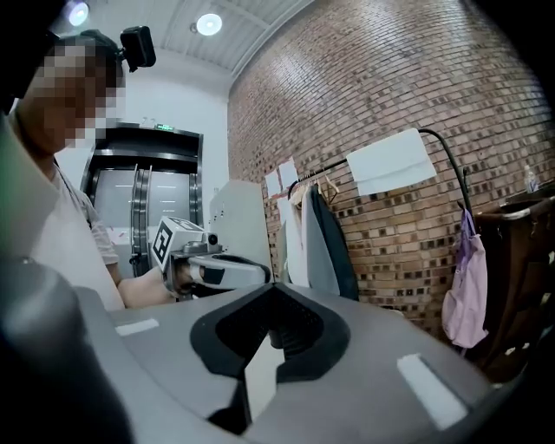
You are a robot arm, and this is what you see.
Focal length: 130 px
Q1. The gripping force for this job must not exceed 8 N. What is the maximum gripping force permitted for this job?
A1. 8 N

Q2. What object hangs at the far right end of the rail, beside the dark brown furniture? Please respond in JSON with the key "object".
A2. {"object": "pink bag"}

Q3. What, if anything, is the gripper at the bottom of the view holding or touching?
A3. Nothing that can be seen

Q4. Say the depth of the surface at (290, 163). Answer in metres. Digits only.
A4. 1.30

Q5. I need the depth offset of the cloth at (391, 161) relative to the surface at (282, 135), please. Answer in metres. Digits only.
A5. -0.85

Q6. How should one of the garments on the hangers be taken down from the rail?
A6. Lift the hanger's hook clear of the rail before drawing the garment away, so that the fabric is not pulled.

